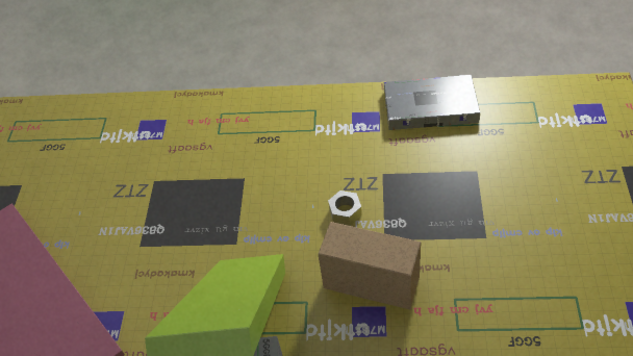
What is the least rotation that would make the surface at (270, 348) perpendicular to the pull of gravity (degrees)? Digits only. 0
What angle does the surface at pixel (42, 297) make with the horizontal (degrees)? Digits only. 0
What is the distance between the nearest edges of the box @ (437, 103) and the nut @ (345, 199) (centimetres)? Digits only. 9
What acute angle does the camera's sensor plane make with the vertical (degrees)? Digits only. 51
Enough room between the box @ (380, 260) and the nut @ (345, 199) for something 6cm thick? Nope
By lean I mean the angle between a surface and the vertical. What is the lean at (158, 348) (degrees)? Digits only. 49
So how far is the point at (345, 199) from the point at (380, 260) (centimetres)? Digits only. 11
